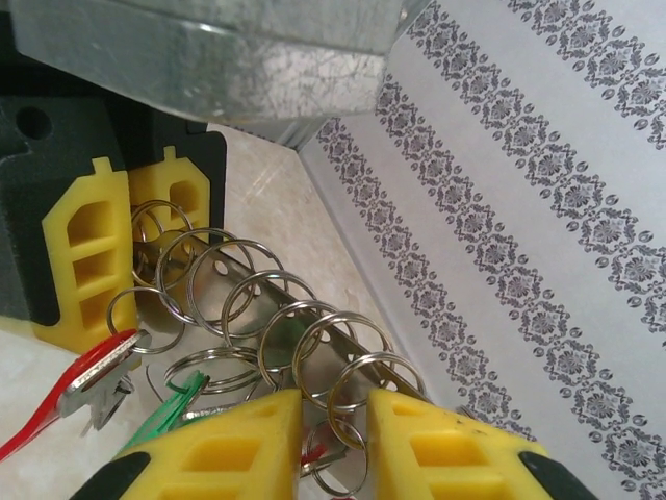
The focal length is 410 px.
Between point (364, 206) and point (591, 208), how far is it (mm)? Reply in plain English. It comes to 375 millimetres.
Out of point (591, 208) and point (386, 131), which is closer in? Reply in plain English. Pretty sure it's point (591, 208).
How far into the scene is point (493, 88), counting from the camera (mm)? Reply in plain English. I'd say 646 millimetres.
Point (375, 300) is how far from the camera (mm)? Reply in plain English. Somewhere near 731 millimetres.
